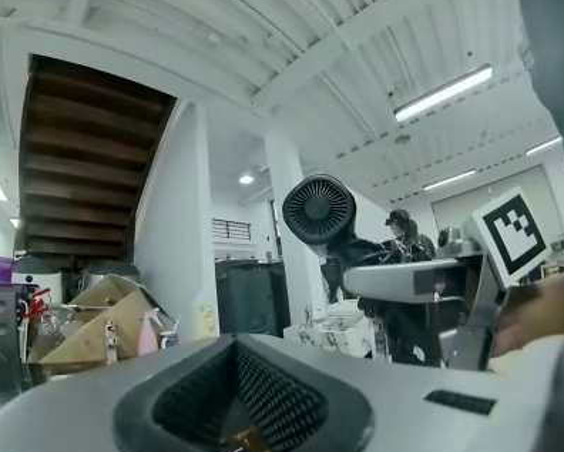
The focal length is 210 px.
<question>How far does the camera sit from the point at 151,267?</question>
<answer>1.891 metres</answer>
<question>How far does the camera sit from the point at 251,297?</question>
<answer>1.589 metres</answer>
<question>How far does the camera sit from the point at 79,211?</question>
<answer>1.683 metres</answer>
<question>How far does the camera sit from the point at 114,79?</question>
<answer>1.236 metres</answer>
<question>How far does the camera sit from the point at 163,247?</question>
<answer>1.718 metres</answer>
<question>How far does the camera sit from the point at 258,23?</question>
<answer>1.268 metres</answer>
